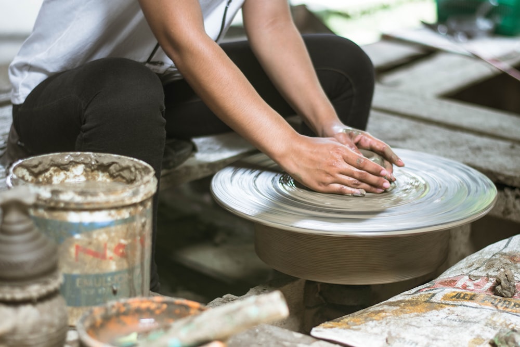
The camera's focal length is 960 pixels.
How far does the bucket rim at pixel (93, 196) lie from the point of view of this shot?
112.6 centimeters
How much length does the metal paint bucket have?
18.7 centimeters
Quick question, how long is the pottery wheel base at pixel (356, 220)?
42.6 centimeters
